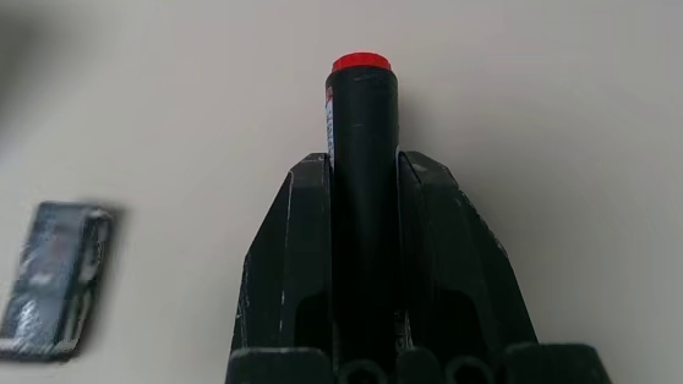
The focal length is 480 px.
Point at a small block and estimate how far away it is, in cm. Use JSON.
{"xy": [58, 279], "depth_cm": 13.1}
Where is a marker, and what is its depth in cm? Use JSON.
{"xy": [361, 144], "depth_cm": 11.6}
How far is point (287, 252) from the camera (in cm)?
8.6
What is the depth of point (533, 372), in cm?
6.0
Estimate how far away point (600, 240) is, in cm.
15.5
